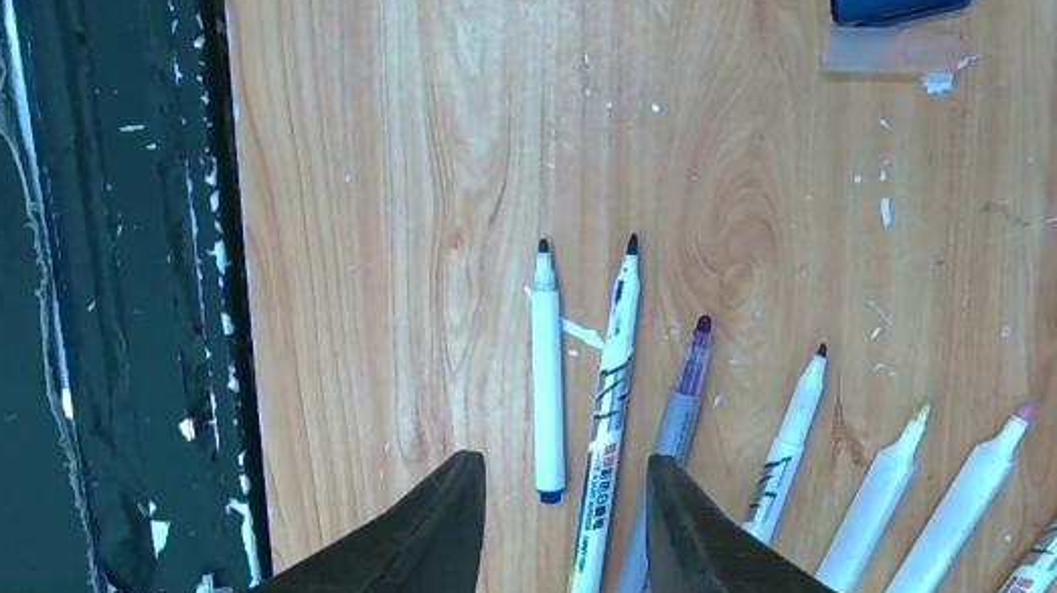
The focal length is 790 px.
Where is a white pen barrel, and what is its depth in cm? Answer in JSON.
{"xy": [547, 326], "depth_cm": 25.6}
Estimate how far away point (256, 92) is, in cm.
25.7
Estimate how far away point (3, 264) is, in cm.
27.3
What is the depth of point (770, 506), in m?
0.256
